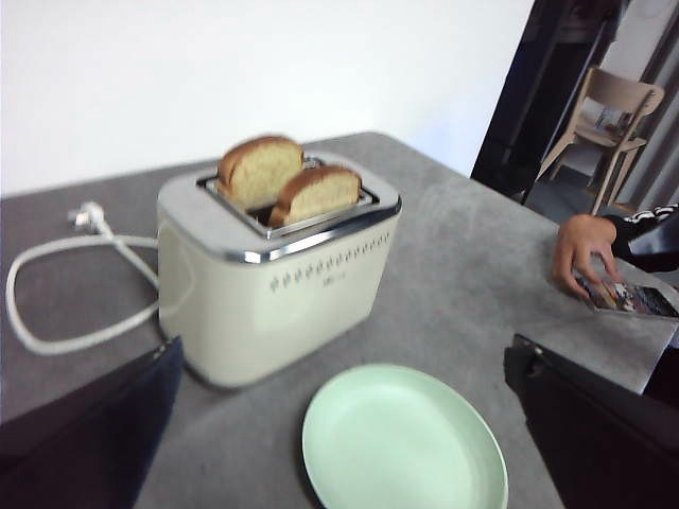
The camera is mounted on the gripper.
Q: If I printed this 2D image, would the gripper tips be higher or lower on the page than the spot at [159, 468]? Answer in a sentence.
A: In the 2D image, the gripper tips appear higher than the spot at [159, 468].
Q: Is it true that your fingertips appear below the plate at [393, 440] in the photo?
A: No.
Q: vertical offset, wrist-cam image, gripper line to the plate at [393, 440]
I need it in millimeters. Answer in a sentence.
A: Seen from the wrist camera, the plate sits off the gripper axis vertically, at 275 mm down.
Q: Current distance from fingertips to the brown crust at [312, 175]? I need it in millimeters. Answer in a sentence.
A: The gap from the gripper tips to the brown crust at [312, 175] is around 329 mm.
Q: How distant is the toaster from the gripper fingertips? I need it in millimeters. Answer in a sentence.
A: The straight-line distance between the gripper tips and the toaster is 304 mm.
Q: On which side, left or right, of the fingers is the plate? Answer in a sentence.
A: The plate is positioned to the gripper's right.
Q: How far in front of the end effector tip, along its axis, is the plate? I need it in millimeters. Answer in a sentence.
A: To be level with the plate, the gripper must still advance 277 mm.
